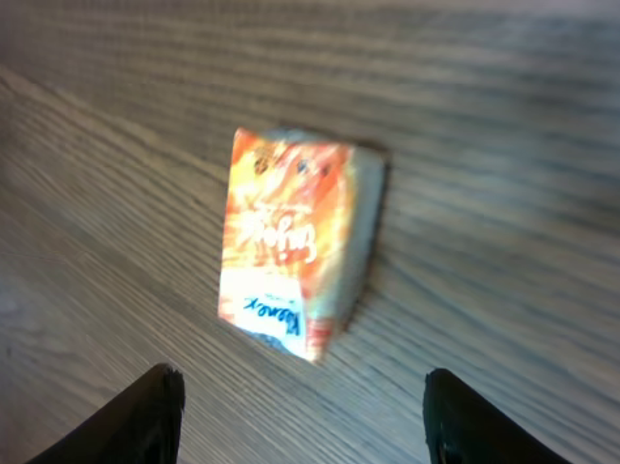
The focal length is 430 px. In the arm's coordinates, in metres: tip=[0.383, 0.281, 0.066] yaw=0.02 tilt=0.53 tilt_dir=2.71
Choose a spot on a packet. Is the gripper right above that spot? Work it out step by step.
Packet: at (306, 181)
Where the gripper would land: (404, 294)
Offset right in the image ≈ -0.027 m
Offset up in the image ≈ 0.042 m
Image right, in the arm's axes = (cos(yaw), sin(yaw)) = (cos(0.02), sin(0.02)) = (1.000, 0.020)
Image up, in the arm's axes = (-sin(yaw), cos(yaw)) = (-0.020, 1.000)
Move = offset right · image right + offset up · image up = -0.027 · (1.000, 0.020) + 0.042 · (-0.020, 1.000) = (-0.028, 0.041) m
New position = tip + move = (0.383, 0.281) + (-0.028, 0.041) = (0.355, 0.322) m
Length of the move = √((-0.028)² + 0.041²) = 0.050 m
Lined up (within 0.02 m)? 0.050 ≥ 0.02, so no
